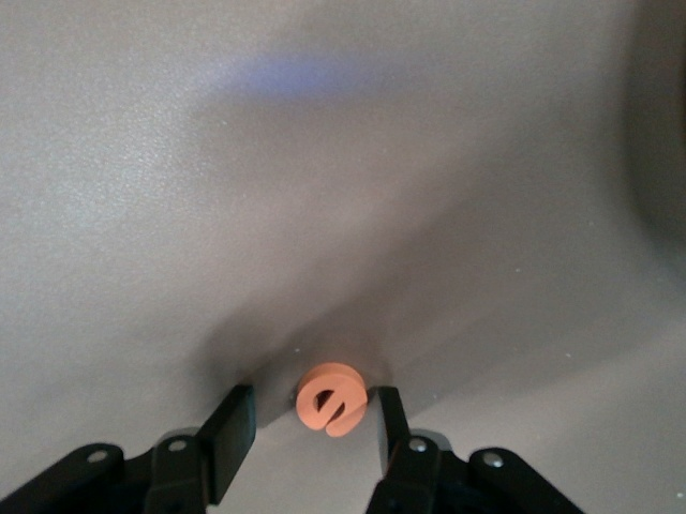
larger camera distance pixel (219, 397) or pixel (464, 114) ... pixel (219, 397)
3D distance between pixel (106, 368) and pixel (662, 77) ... 8.2 inches
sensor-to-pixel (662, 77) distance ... 5.0 inches
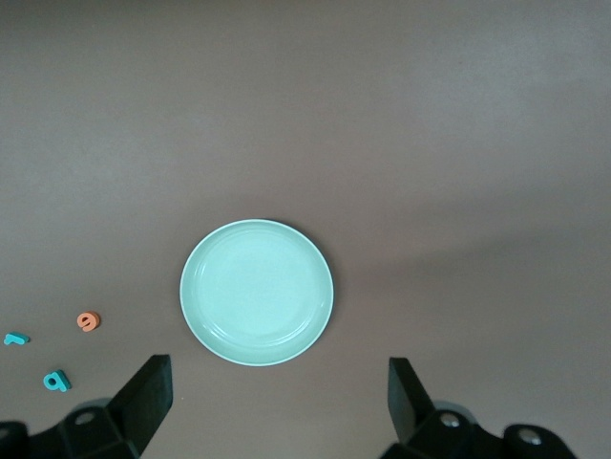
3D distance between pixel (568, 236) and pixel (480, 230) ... 4.8 inches
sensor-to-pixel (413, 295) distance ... 19.9 inches
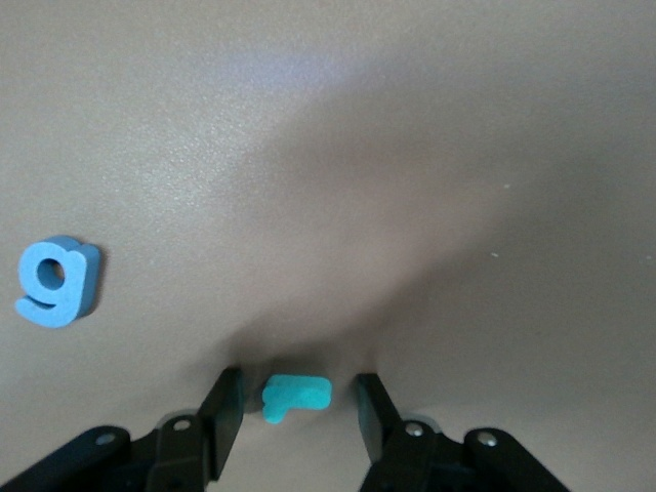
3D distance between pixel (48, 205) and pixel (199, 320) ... 2.7 inches
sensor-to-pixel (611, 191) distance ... 5.2 inches
